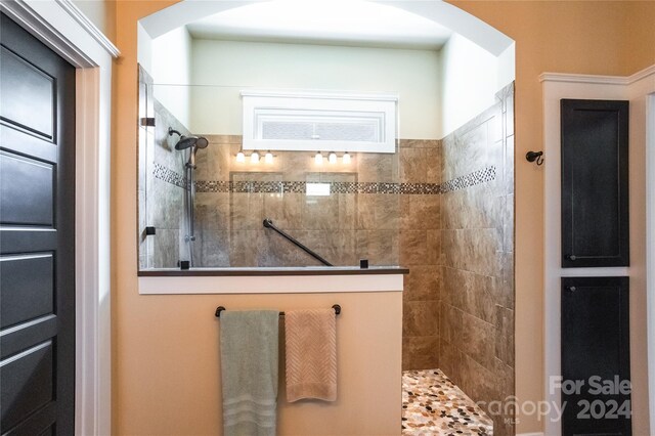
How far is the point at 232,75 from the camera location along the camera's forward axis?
3340 millimetres

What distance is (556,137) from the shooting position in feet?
6.88

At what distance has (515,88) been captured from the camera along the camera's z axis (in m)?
2.12

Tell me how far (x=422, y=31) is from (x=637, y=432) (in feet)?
10.4

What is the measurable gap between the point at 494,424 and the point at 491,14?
96.3 inches

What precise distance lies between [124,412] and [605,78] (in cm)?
322

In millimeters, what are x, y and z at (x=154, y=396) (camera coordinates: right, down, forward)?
(-908, 935, 1961)

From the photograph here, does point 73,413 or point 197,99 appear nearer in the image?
point 73,413

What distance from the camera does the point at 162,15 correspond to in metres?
2.02

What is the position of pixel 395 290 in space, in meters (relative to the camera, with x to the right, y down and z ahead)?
(0.37, 0.39, 2.04)

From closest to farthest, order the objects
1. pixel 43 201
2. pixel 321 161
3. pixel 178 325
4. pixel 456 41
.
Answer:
pixel 43 201
pixel 178 325
pixel 321 161
pixel 456 41

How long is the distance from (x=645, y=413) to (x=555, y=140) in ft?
5.19

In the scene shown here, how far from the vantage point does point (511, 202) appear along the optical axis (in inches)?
84.0

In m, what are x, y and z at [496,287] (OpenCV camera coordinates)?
(1.09, 0.44, 2.41)

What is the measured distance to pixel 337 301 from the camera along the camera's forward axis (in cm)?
201

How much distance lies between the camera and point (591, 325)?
82.0 inches

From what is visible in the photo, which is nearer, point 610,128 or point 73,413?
point 73,413

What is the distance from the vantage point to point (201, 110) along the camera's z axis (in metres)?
2.42

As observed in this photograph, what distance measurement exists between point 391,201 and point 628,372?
5.38ft

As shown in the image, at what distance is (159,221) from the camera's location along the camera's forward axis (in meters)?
2.18

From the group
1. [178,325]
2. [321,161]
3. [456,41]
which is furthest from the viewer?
[456,41]

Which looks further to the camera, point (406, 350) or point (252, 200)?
point (406, 350)

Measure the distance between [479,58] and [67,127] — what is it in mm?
2670
